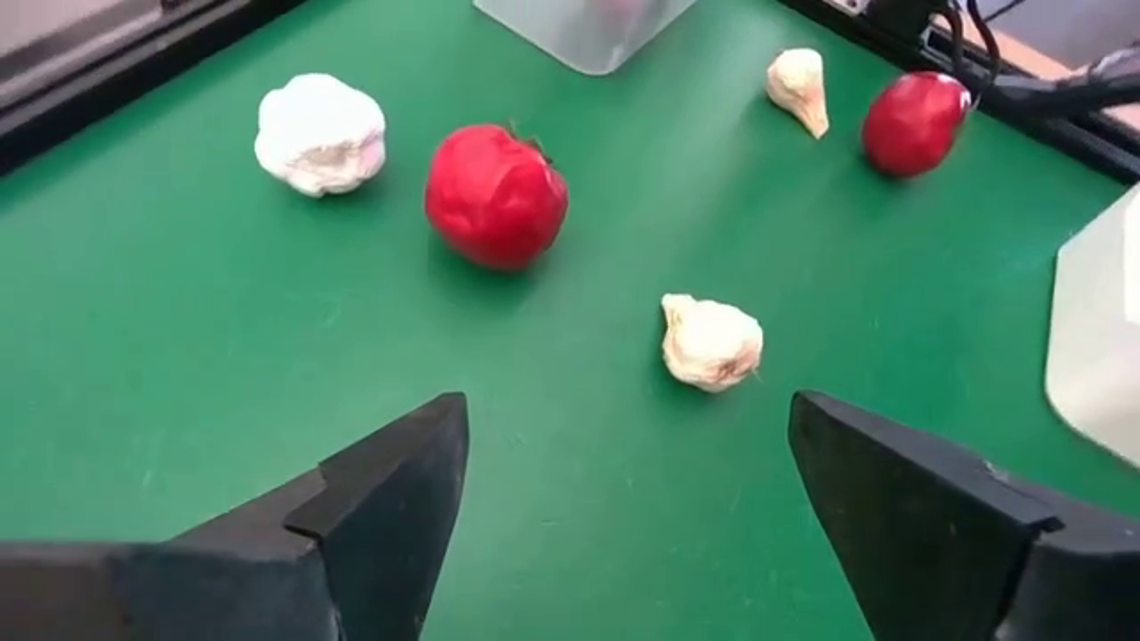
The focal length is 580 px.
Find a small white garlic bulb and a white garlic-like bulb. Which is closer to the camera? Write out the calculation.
Small white garlic bulb: pixel (797, 95), depth ≈ 42.3 cm
White garlic-like bulb: pixel (317, 145), depth ≈ 27.2 cm
Compare the depths: 27.2 < 42.3
Closer to the camera: white garlic-like bulb
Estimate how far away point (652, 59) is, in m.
0.434
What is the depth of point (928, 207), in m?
0.426
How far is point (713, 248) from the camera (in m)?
0.353
